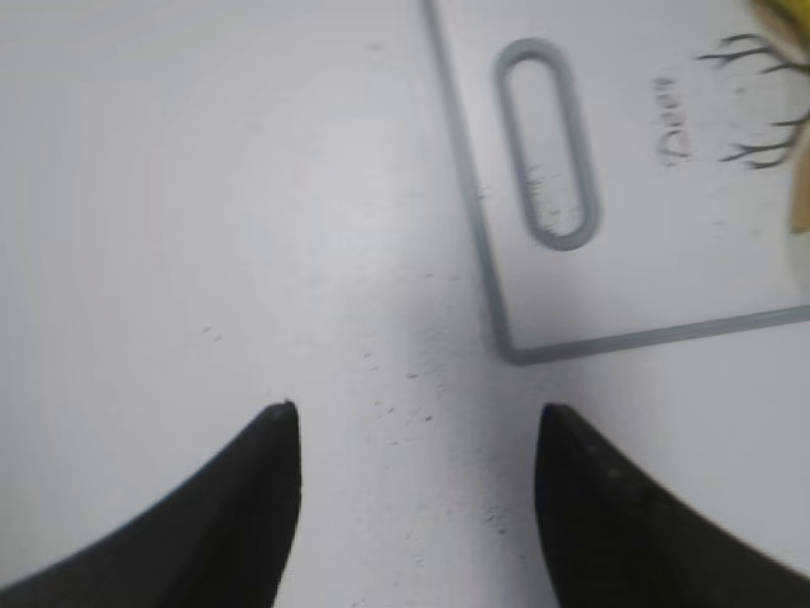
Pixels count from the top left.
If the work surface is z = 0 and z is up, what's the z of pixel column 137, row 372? 0.0 cm
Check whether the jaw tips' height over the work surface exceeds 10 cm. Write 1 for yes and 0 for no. 1
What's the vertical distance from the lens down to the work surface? 33.7 cm
